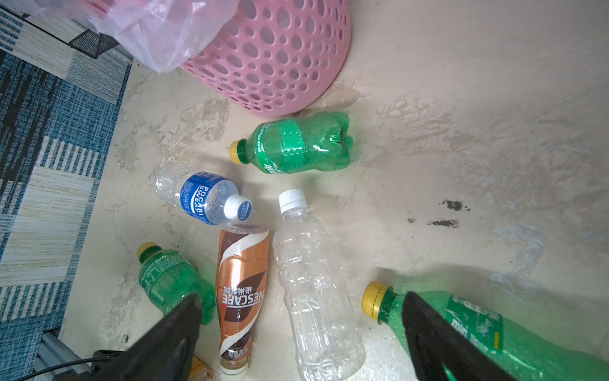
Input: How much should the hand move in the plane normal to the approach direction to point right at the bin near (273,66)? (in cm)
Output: The alignment correction needed for the bin near (273,66) in gripper coordinates is 2.4 cm to the left and 9.3 cm up.
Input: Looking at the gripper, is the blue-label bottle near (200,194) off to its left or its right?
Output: Going by the photo, left.
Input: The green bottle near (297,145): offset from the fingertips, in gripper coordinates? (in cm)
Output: The hand-frame displacement from the fingertips to the green bottle near (297,145) is 0.2 cm to the left, 2.3 cm up and 16.0 cm forward.
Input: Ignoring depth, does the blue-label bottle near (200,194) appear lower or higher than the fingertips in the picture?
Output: The blue-label bottle near (200,194) is higher in the picture.
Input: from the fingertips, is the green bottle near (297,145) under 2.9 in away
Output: No
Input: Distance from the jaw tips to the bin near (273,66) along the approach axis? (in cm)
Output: Close to 18.1 cm.
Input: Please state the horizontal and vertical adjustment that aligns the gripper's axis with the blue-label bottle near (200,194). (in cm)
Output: The gripper should go 12.2 cm to the left and 4.0 cm down.
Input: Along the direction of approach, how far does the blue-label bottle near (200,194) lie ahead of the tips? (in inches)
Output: About 6.9 in.
